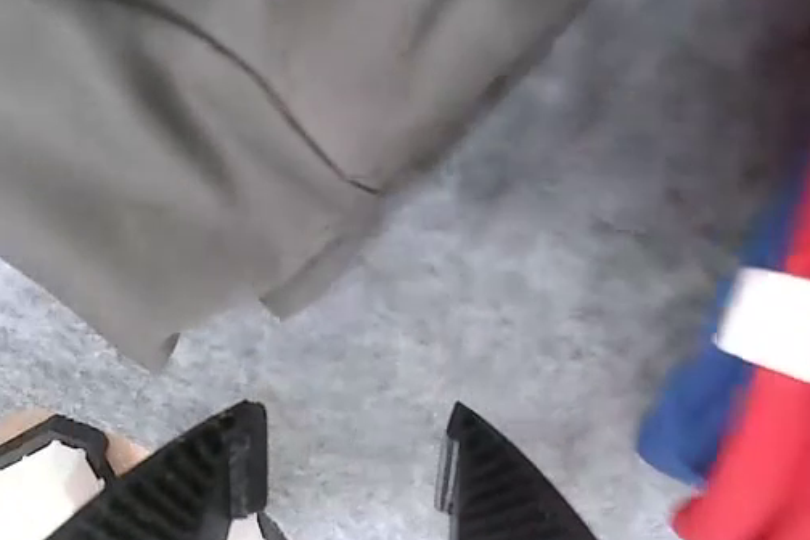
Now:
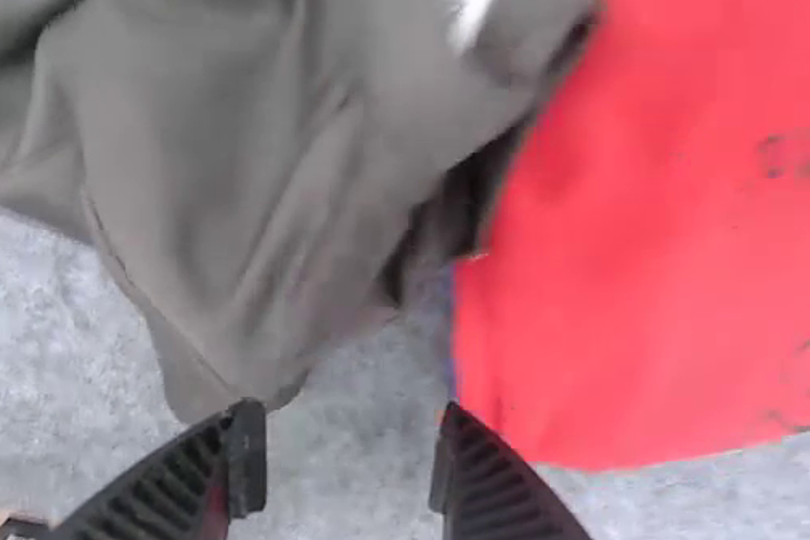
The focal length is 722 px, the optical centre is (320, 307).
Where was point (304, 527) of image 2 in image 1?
[397, 506]
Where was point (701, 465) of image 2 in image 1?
out of view
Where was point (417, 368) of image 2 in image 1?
[606, 392]
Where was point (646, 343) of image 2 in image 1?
out of view
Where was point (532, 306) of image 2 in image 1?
out of view
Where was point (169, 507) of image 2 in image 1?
on the gripper
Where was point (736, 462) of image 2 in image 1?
out of view
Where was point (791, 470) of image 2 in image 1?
out of view
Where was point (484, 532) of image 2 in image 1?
on the gripper
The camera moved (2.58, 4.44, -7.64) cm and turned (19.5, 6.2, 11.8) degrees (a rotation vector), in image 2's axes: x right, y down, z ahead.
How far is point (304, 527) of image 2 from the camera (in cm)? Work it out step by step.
Match in image 1: (397, 506)
Lens distortion: small
Without the rotation = (397, 506) rotated by (-19.5, -6.2, -11.8) degrees = (398, 789)
Disparity in y = 789 - 527 = 262 px
Pixels from centre = 789 - 307 = 482 px
Depth = (focal length × move down - pixels from centre × move ahead) / disparity = (722 × 4.44 - 482 × (-7.64)) / 262 = (3205.68 - (-3682.48)) / 262 = 6888.16 / 262 = 26.3 cm
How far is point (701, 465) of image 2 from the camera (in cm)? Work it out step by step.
Match in image 1: out of view, so can't triangulate
Depth by eye ≈ 25.8 cm
